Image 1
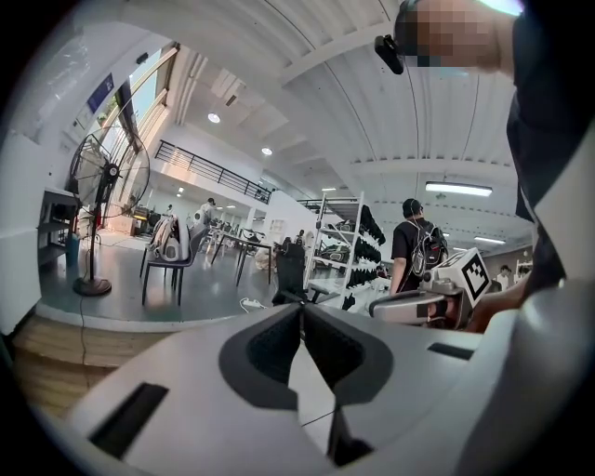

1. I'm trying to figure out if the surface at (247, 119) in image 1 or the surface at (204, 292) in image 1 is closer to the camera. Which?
The surface at (204, 292) in image 1
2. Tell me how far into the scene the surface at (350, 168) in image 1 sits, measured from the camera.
2.45 m
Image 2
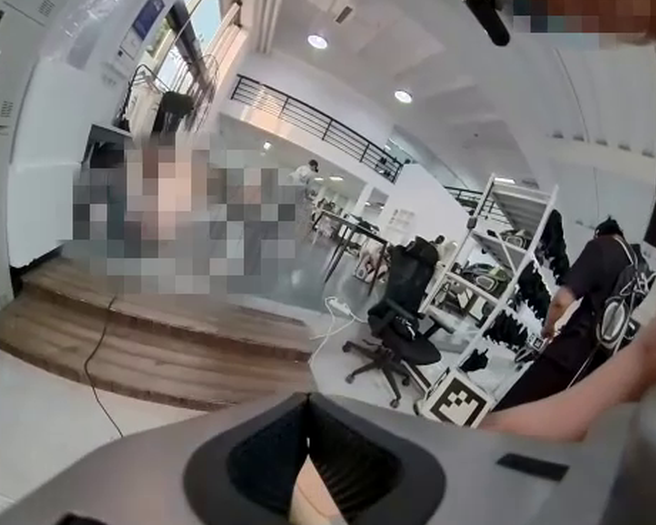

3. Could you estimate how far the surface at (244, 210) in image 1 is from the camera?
6.64 m
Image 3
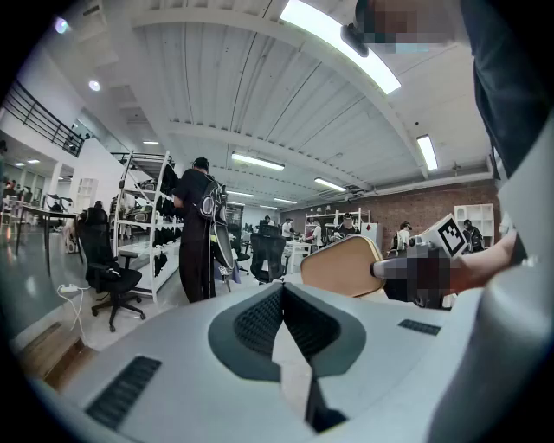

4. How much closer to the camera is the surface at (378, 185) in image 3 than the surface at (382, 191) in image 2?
3.25 m
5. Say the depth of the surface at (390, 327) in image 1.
0.06 m
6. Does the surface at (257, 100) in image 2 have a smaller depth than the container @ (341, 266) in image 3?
No
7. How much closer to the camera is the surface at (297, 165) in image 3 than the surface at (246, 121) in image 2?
2.02 m
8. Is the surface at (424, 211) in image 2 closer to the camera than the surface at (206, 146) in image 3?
No
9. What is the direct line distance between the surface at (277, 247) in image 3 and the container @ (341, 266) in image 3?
1.59 m
